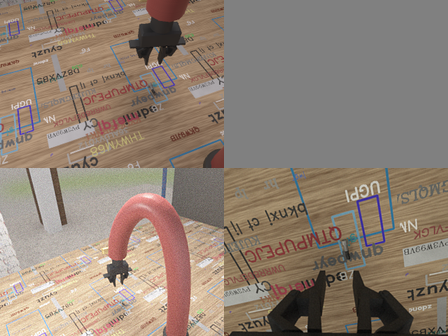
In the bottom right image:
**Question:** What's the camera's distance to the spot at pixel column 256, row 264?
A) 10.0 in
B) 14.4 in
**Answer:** A

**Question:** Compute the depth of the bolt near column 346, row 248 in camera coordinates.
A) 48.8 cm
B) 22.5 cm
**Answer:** B

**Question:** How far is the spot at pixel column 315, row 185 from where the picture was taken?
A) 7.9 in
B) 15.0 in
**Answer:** A

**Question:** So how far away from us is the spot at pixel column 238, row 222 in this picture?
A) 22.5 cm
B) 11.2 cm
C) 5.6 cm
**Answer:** A

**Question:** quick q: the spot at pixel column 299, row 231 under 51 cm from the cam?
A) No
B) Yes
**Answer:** B

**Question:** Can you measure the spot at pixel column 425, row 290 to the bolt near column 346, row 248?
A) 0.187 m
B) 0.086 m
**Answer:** A

